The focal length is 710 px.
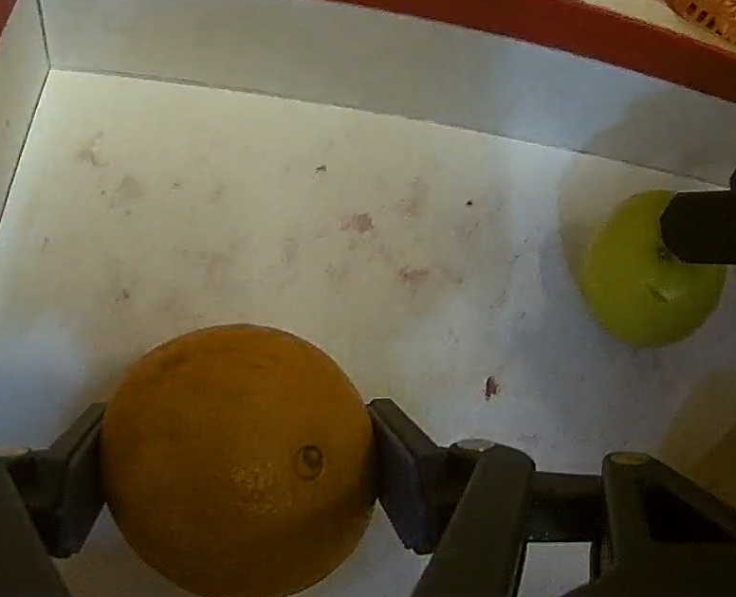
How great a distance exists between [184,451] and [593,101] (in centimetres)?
18.2

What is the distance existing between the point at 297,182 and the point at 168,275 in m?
0.05

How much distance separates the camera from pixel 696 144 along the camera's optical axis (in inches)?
9.66

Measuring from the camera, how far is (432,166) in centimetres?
23.1

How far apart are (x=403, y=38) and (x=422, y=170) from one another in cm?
4.6

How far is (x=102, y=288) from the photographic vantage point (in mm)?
186

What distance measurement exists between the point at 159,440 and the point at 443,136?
15.9cm

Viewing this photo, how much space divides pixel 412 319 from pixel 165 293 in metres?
0.07

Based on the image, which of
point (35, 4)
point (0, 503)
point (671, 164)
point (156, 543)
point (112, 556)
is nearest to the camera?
point (0, 503)

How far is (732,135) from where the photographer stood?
9.42 inches

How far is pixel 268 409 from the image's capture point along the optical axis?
4.65 inches

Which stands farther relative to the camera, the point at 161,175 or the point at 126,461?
the point at 161,175

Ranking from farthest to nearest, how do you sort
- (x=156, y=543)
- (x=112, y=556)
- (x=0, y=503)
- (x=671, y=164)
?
(x=671, y=164) > (x=112, y=556) > (x=156, y=543) > (x=0, y=503)

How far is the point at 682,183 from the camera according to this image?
0.26 meters

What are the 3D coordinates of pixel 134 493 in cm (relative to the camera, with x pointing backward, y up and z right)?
(-11.3, -3.4, -3.9)

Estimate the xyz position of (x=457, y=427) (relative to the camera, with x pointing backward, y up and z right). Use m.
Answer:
(-0.198, -0.037, 0.026)

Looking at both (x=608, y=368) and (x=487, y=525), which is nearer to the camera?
(x=487, y=525)

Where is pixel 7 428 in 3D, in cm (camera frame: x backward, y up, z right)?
(-16.3, -3.6, -9.2)

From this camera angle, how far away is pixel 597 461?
0.20 metres

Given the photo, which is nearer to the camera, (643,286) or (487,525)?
(487,525)

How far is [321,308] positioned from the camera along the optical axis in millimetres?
201

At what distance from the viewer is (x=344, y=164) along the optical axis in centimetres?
22.3

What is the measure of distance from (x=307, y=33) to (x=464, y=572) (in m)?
0.17
